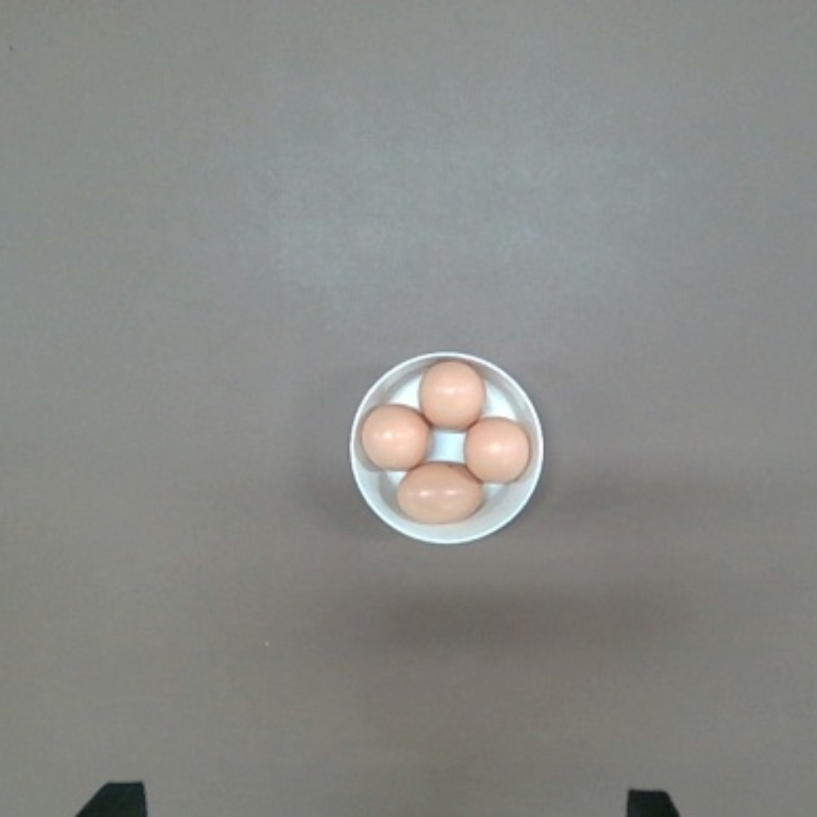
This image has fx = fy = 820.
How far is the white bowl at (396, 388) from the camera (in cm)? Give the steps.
Physical size ≈ 12.1 cm
Opposite edges: (379, 381), (514, 516)
Apparent size = √((514 - 379)² + (516 - 381)²) = 191 px
Depth = focal length · physical size / apparent size = 820 · 12.1 / 191 = 51.9 cm
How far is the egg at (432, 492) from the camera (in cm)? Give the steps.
Physical size ≈ 5.3 cm
Opposite edges: (399, 492), (483, 492)
Apparent size = 483 - 399 = 84 px
Depth = focal length · physical size / apparent size = 820 · 5.3 / 84 = 51.7 cm
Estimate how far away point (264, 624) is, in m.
0.584
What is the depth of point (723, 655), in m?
0.575
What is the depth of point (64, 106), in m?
0.514
